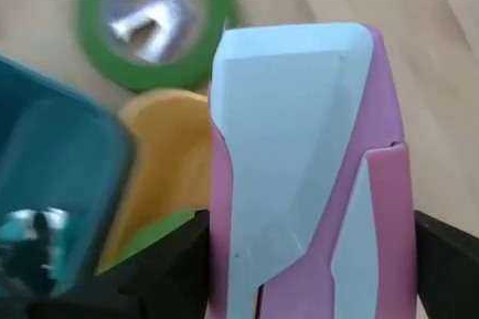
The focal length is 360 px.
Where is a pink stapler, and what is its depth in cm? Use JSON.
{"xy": [313, 234], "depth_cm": 8.4}
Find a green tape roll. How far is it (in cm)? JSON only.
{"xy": [181, 74], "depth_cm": 25.8}
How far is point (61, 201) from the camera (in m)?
0.278
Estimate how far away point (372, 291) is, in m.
0.087
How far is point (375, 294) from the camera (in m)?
0.087
